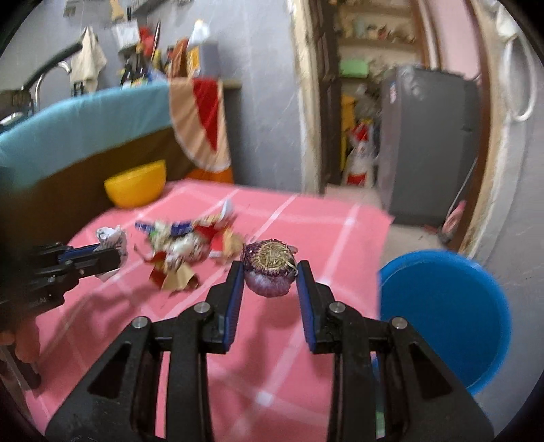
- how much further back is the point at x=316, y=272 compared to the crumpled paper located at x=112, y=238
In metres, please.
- approximately 0.046 meters
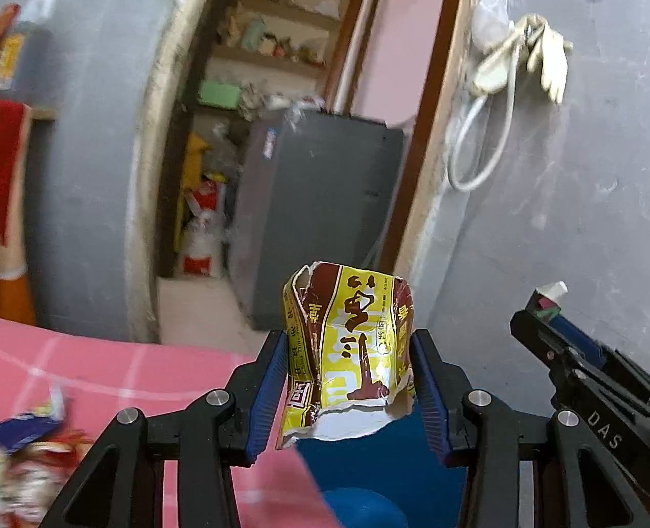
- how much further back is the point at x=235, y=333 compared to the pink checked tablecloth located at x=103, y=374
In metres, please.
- approximately 0.933 meters
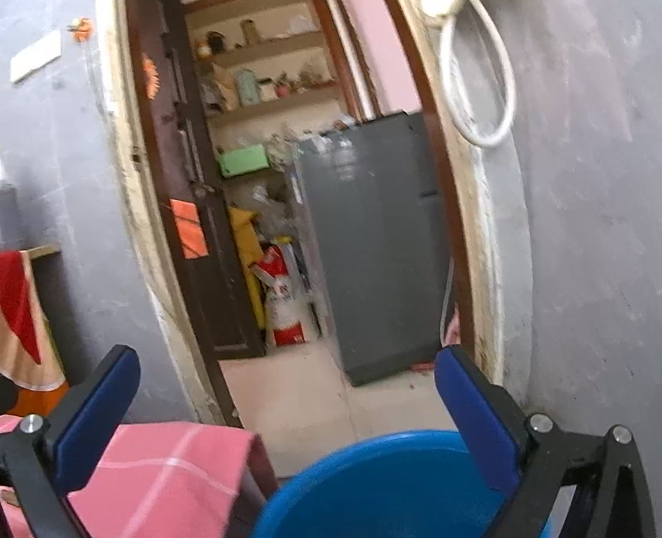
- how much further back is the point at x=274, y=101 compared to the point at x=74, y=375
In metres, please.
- approximately 1.105 meters
